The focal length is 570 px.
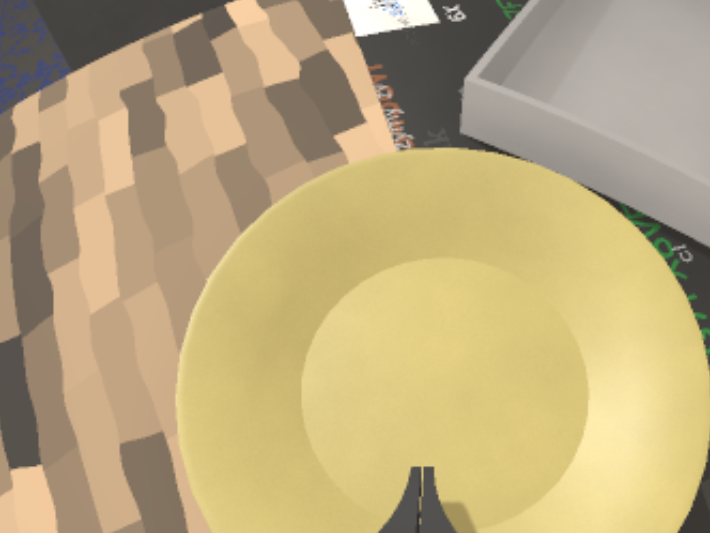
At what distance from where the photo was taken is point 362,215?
0.644 feet

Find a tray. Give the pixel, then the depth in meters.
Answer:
[664,86], 0.233 meters

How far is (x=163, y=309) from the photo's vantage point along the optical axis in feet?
0.67

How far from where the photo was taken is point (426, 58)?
25.5 centimetres

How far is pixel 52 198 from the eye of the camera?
24.3 centimetres

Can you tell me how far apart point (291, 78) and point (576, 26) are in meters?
0.14

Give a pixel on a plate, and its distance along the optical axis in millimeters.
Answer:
(445, 369), 174 millimeters

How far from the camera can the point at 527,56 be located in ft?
0.81

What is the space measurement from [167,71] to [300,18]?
74 millimetres

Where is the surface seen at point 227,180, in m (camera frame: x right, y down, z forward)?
(-0.053, -0.036, 0.231)

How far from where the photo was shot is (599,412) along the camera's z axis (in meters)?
0.16

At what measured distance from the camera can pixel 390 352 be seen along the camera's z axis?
0.18m

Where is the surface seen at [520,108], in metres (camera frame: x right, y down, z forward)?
(0.059, -0.060, 0.198)

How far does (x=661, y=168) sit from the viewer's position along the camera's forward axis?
0.18 m
